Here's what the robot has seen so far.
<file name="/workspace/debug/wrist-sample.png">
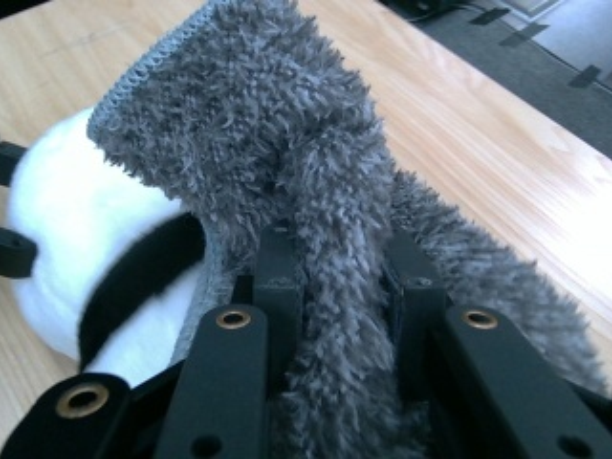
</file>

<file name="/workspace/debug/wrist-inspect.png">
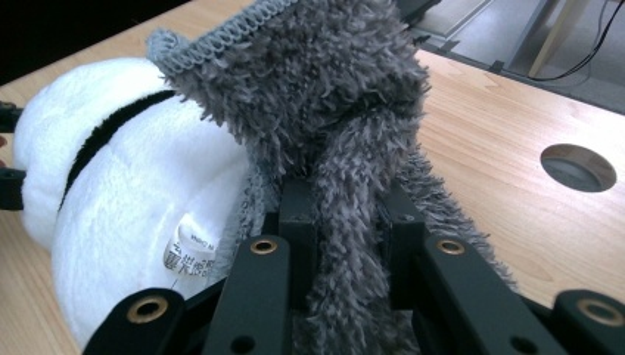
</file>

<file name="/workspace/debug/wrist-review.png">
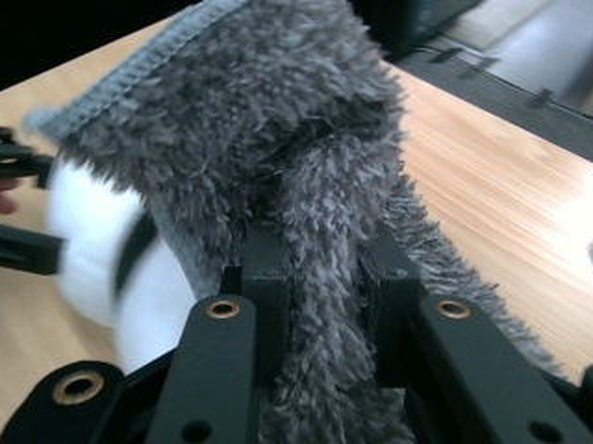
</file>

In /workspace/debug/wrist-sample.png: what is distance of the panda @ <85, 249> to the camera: ~16.6 centimetres
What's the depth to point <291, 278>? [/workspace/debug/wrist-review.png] ~8.2 centimetres
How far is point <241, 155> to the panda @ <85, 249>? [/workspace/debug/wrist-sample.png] ~10.5 centimetres
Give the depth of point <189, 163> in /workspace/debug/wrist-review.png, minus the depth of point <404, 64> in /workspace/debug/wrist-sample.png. -27.8 centimetres
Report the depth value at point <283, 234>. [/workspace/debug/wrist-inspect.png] ~7.5 centimetres
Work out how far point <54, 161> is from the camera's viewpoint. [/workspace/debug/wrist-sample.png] ~18.0 centimetres
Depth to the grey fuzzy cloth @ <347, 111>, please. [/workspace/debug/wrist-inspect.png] ~8.8 centimetres
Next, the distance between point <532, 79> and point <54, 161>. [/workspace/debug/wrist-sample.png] ~147.2 centimetres
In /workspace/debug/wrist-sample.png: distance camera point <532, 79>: ~131.5 centimetres
